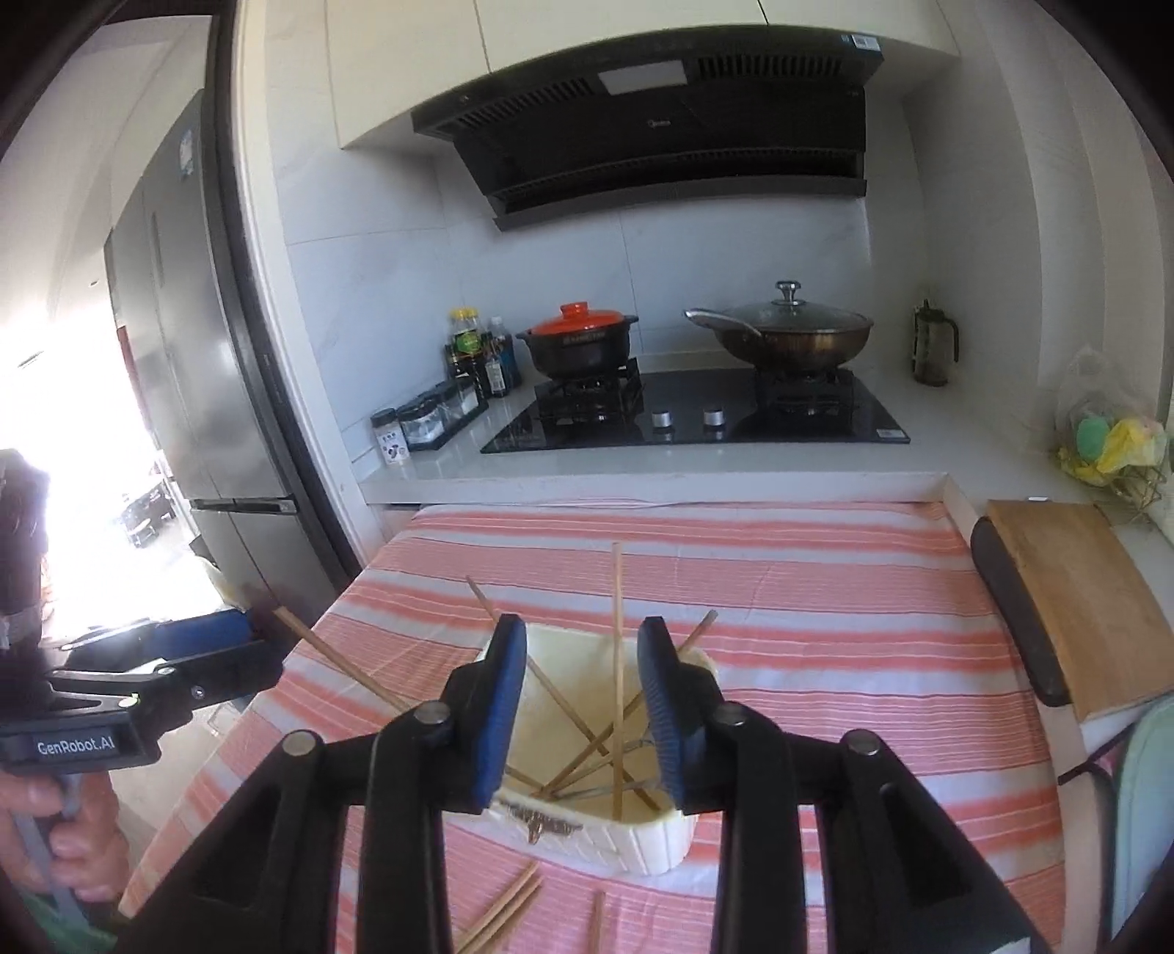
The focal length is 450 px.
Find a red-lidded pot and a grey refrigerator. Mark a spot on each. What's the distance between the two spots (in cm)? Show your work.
Red-lidded pot: at (585, 343), depth ≈ 81.4 cm
Grey refrigerator: at (210, 419), depth ≈ 83.2 cm
Offset in the image plane ≈ 93.9 cm
Depth offset = 83.2 − 81.4 = 1.8 cm
Total distance = √(offset in the image plane² + depth offset²) = √(93.9² + 1.8²) = 93.9 cm
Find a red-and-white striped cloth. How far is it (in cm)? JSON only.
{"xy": [858, 614], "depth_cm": 39.7}
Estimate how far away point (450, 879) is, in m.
0.249
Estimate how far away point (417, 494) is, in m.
0.796
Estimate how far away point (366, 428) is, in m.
0.849
